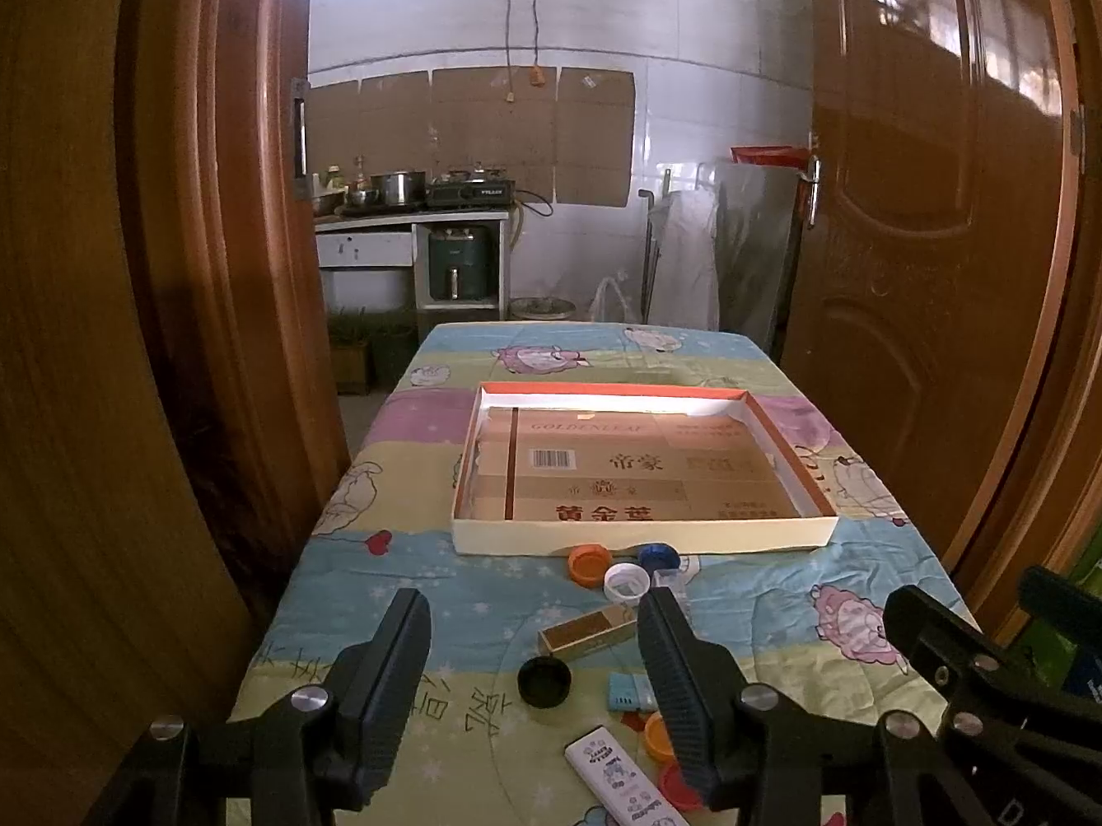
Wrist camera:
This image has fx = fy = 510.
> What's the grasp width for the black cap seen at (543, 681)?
about 3.0 centimeters
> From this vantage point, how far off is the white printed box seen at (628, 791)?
about 20.9 centimeters
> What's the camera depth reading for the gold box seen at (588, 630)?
about 29.1 centimeters
